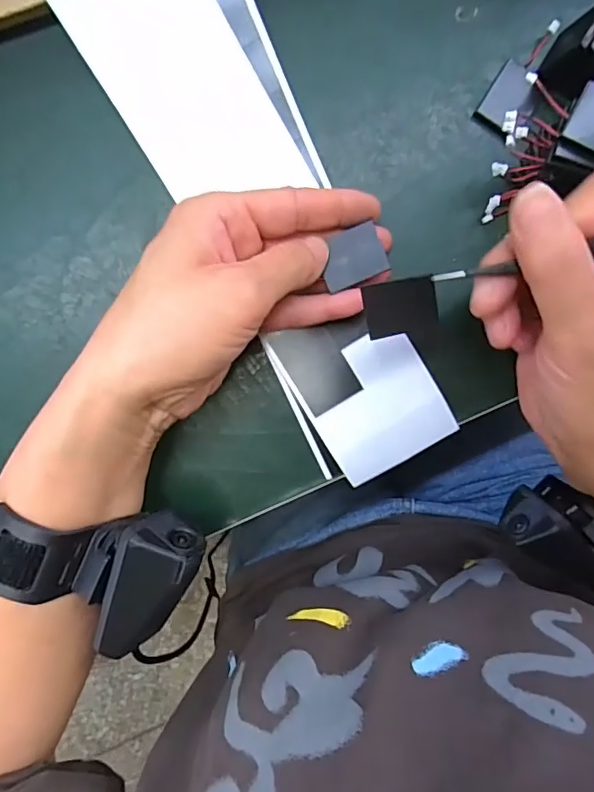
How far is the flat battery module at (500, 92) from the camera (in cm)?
25.6
